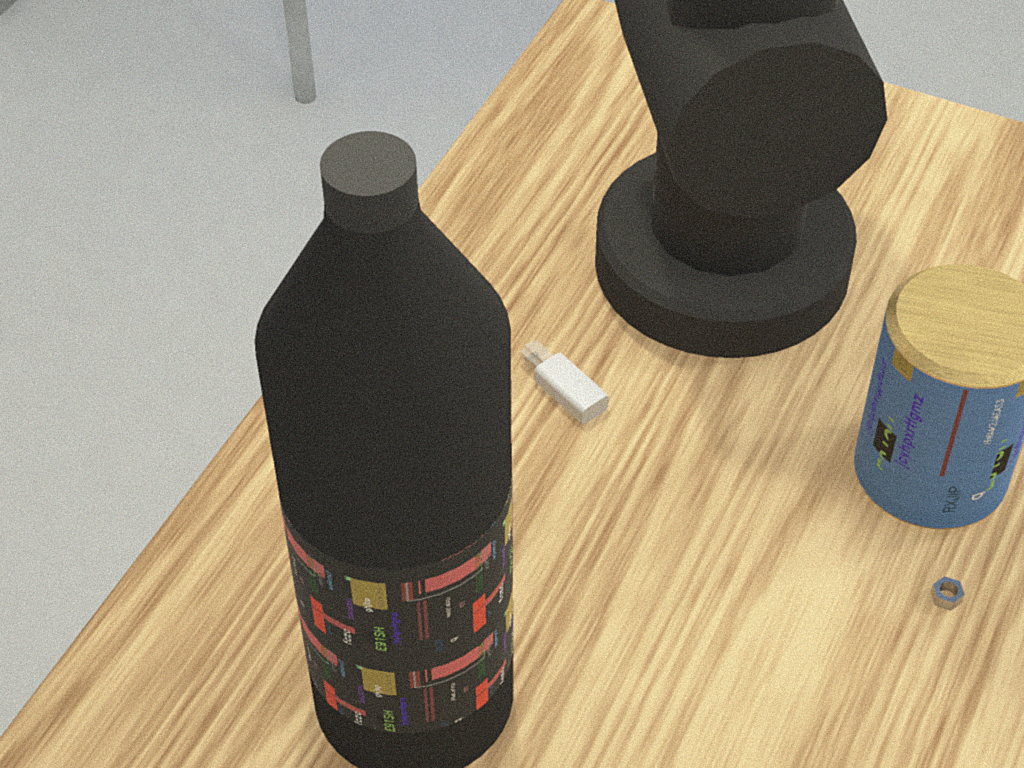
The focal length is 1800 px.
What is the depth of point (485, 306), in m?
0.604
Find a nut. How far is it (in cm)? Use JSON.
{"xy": [950, 587], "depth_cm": 82.4}
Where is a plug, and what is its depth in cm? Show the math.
Location: (565, 382)
Opposite edges: (549, 394), (575, 366)
Size in pixels = √((575 − 549)² + (394 − 366)²) = 38 px
Actual size ≈ 2.0 cm
Distance = focal length × actual size ÷ size in pixels = 1800 × 2.0 ÷ 38 = 94.7 cm
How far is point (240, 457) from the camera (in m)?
0.880
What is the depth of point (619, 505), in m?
0.859
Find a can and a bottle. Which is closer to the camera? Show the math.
Can: pixel (945, 398), depth ≈ 77.7 cm
Bottle: pixel (394, 469), depth ≈ 60.3 cm
Compare the depths: 60.3 < 77.7
Closer to the camera: bottle
